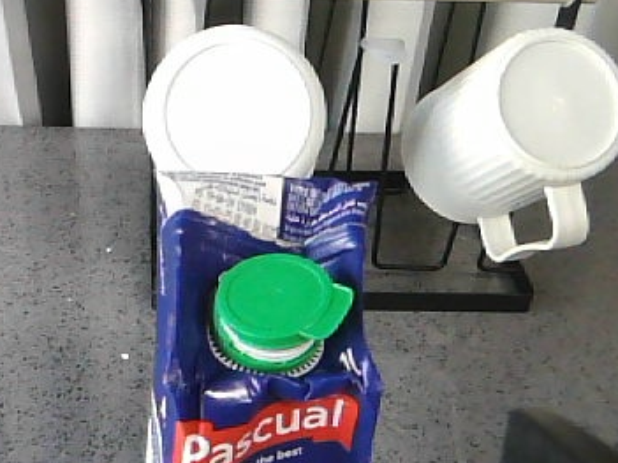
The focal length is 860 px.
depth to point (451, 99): 44.3 cm
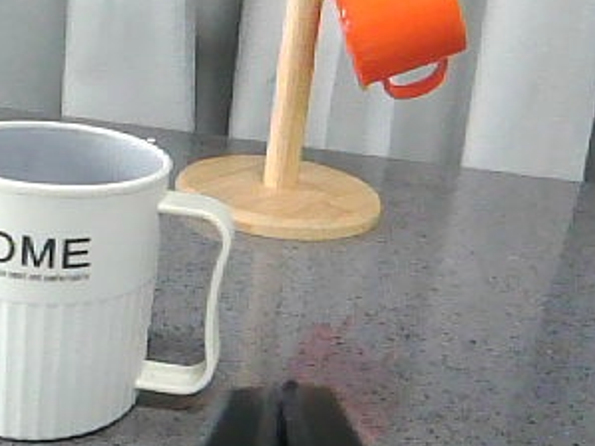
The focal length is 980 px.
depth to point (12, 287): 31.9 cm
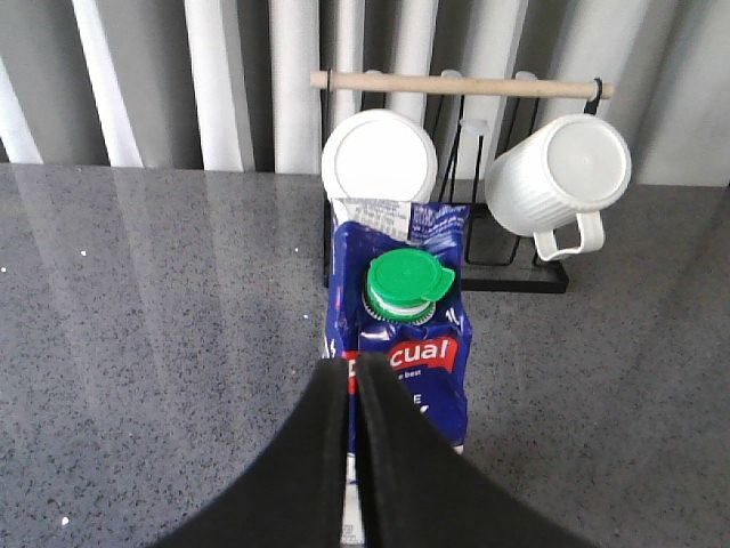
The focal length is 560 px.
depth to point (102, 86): 58.1 cm
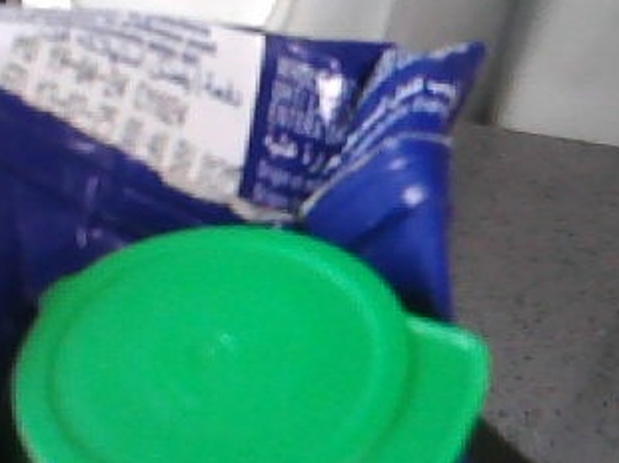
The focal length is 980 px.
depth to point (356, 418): 7.2 cm
